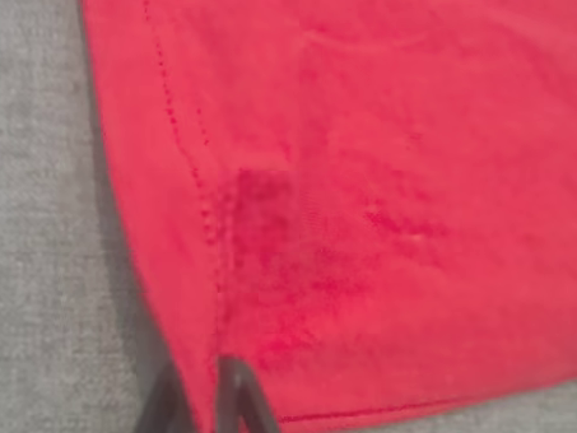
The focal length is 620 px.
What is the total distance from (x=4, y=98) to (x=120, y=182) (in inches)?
1.08

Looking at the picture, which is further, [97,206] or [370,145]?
[370,145]

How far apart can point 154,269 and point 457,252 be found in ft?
0.199

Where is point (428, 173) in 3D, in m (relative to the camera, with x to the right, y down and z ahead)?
(0.028, -0.008, 0.134)

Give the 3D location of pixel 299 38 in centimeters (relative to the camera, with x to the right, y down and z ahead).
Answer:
(0.2, -3.6, 13.8)

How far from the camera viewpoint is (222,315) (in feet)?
0.342

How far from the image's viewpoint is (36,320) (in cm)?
9.7

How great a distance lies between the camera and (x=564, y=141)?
0.486 feet

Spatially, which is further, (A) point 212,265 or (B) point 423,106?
(B) point 423,106

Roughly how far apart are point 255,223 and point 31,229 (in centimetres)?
3.9

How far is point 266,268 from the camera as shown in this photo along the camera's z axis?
112 mm

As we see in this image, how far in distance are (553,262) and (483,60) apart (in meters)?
0.049

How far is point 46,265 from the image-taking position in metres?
0.101

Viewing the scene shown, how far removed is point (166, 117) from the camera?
0.118m

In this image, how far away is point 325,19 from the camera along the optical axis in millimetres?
143

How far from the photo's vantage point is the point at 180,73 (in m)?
0.124

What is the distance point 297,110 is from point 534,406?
7.3 cm

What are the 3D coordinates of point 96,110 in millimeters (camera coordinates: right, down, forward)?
(-36, -20, 119)

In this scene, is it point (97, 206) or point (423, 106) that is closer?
point (97, 206)

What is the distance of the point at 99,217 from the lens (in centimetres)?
10.9

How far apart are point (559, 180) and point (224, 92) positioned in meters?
0.074
